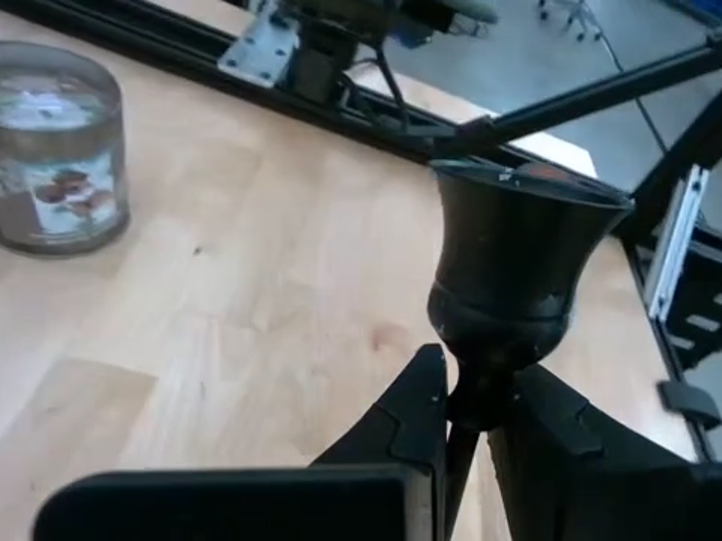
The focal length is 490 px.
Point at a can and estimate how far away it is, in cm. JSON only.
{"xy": [29, 96], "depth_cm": 23.2}
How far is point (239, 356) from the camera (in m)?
0.280
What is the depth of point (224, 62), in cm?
43.0
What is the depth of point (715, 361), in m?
2.011
